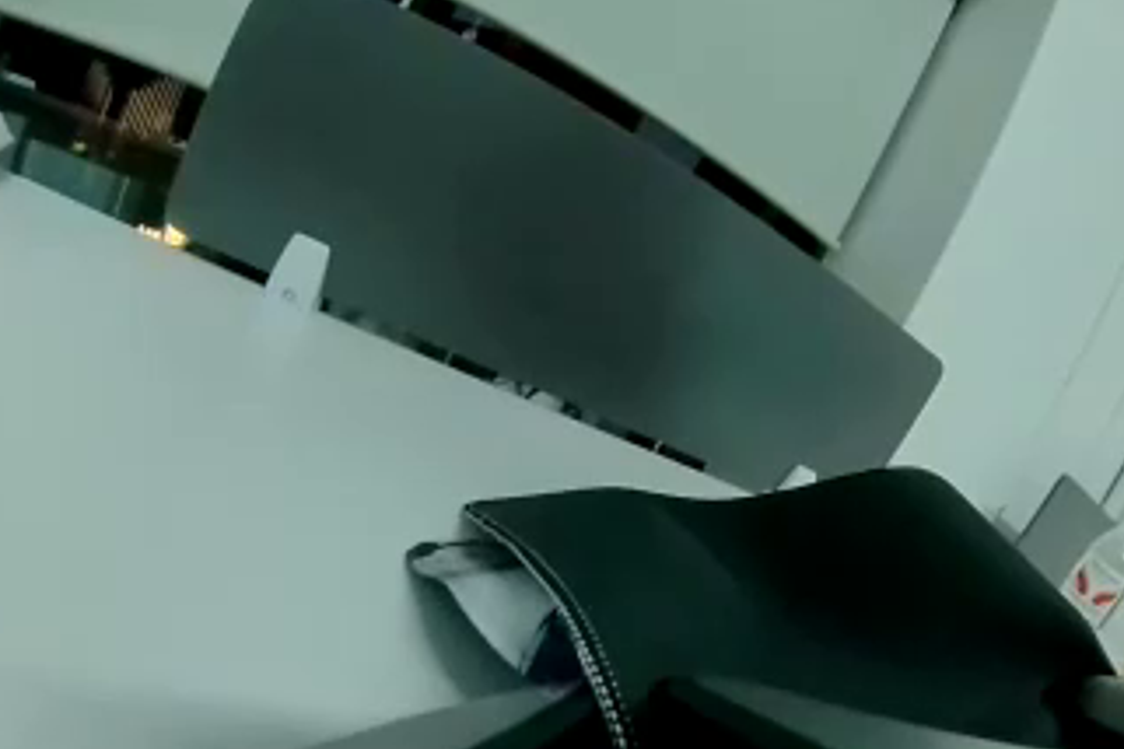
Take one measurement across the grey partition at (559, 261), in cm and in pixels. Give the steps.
True size ≈ 23.8 cm
Endpoints: (503, 386), (621, 128)
Size in the image = √((621 − 503)² + (386 − 128)²) = 284 px
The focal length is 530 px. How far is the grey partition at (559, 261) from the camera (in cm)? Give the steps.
Distance from the camera = focal length × true size / size in the image = 530 × 23.8 / 284 = 44.4 cm
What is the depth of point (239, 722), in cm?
11.8
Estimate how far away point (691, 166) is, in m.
0.685
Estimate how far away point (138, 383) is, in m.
0.204
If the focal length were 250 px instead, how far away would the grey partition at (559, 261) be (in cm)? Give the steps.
Distance from the camera = focal length × true size / size in the image = 250 × 23.8 / 284 = 21.0 cm
